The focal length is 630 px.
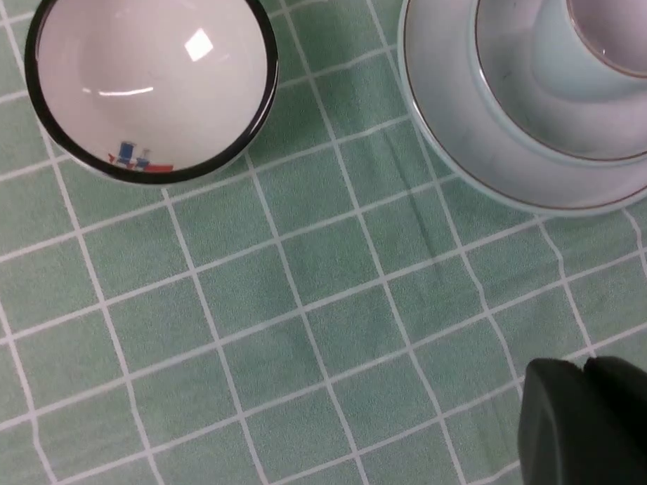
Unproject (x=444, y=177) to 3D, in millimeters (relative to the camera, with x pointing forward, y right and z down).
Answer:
(358, 68, -37)

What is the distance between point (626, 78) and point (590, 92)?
0.094ft

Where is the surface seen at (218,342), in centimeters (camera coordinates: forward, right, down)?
(33.4, -5.5, 5.3)

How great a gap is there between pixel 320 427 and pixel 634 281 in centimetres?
19.7

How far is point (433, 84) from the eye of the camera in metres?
0.349

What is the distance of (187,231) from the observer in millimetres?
339

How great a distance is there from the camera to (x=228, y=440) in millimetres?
327

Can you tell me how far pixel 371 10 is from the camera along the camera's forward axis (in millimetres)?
364

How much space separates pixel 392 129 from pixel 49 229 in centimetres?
19.1

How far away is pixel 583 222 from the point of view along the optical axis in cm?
36.4

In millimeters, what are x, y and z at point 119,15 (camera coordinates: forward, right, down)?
(315, -100, -111)

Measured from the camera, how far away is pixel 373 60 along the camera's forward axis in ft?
1.181

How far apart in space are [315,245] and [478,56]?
0.127m

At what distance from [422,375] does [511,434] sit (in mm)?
58

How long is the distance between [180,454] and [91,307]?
0.289 ft

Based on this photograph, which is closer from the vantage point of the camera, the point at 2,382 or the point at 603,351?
the point at 2,382

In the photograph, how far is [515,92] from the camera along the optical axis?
352 mm

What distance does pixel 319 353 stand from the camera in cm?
33.9

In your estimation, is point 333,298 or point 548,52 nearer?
point 548,52

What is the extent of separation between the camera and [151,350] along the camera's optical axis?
0.330 m

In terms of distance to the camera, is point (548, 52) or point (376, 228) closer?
point (548, 52)
